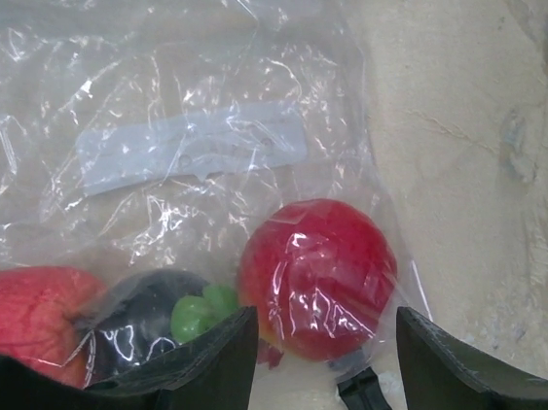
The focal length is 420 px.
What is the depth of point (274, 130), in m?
0.243
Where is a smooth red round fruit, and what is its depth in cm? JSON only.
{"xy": [318, 265], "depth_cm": 17.3}
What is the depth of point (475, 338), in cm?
24.9
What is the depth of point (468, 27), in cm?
26.3
